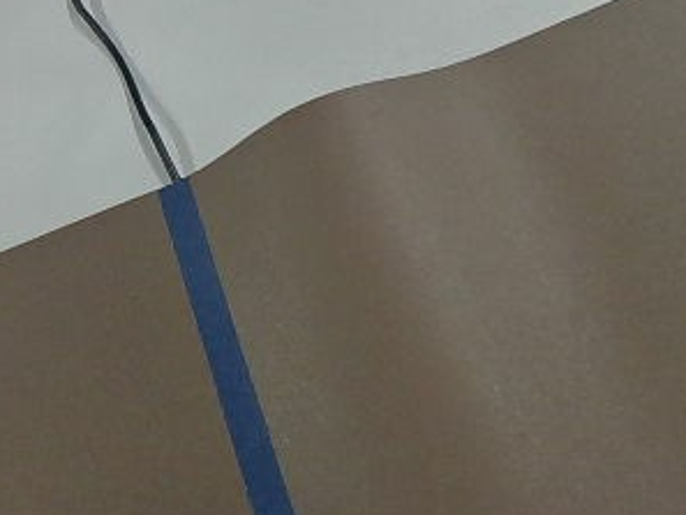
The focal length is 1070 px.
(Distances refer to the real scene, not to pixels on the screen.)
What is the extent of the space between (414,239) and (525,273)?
0.107ft

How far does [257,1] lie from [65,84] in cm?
9.3

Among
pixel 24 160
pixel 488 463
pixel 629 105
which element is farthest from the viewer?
pixel 24 160

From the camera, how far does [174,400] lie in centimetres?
29.4

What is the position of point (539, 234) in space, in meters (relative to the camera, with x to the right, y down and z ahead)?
(0.054, -0.006, 0.290)

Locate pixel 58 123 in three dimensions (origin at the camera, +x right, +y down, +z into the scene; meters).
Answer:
(-0.124, -0.059, 0.480)

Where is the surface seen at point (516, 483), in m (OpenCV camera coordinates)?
(0.042, 0.055, 0.263)

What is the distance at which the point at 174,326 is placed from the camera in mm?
304

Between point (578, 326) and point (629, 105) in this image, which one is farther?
point (629, 105)

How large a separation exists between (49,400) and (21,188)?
189 mm

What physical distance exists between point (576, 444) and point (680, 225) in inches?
2.62

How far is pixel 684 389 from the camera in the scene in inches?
10.37

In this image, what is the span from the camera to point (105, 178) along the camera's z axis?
18.18 inches

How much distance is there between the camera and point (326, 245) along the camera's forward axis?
0.991ft

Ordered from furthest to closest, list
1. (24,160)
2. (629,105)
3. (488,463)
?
(24,160)
(629,105)
(488,463)

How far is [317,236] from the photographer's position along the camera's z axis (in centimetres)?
30.4

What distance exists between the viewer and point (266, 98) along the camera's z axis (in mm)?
462

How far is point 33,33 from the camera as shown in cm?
50.6

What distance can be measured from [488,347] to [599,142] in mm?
68

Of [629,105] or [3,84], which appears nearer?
[629,105]

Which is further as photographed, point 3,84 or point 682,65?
point 3,84

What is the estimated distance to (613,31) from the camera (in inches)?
12.31

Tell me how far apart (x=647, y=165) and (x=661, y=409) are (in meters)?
0.070
